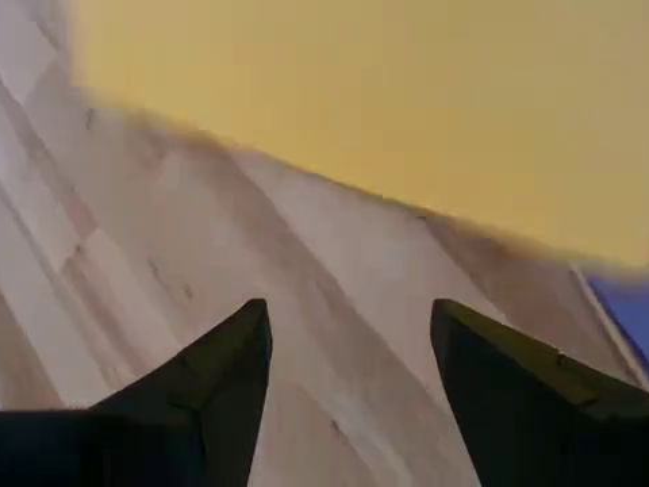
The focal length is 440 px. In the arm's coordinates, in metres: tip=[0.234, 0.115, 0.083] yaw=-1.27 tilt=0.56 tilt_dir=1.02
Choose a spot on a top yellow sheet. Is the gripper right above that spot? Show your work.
Top yellow sheet: pixel (521, 114)
Where the gripper would land: (421, 297)
Gap right in the picture ≈ 0.043 m
Gap up in the picture ≈ 0.077 m
Picture right, in the arm's axes = (cos(yaw), sin(yaw)) = (cos(-1.27), sin(-1.27)) = (0.296, -0.955)
Picture up, in the arm's axes = (-sin(yaw), cos(yaw)) = (0.955, 0.296)
Move = gap right × picture right + gap up × picture up = 0.043 × (0.296, -0.955) + 0.077 × (0.955, 0.296) = (0.086, -0.018) m
New position = tip + move = (0.234, 0.115) + (0.086, -0.018) = (0.320, 0.097) m
Distance to move = √(0.086² + (-0.018)²) = 0.088 m
Lined up (within 0.02 m)? 0.088 ≥ 0.02, so no
